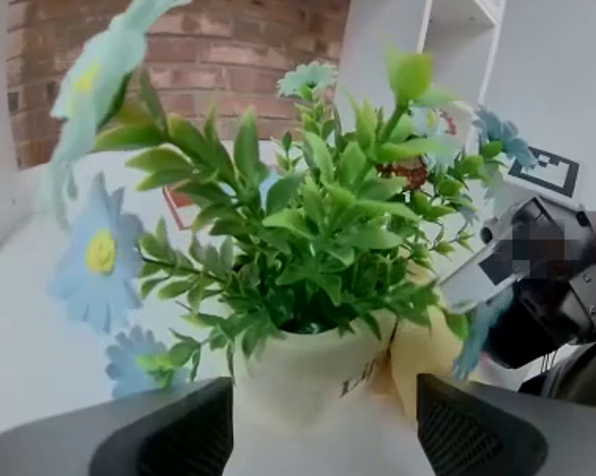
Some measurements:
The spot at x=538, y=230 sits 118 millimeters from the camera.
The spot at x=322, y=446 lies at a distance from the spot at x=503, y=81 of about 846 millimeters.
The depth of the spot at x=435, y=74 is 551 millimeters.
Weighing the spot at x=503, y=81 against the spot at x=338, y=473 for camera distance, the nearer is the spot at x=338, y=473.
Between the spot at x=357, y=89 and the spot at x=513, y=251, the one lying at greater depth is the spot at x=357, y=89.
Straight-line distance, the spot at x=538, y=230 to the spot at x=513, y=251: 27 millimeters.
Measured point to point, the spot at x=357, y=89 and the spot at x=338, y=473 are 620 millimeters apart.
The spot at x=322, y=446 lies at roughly 110 millimeters from the camera.
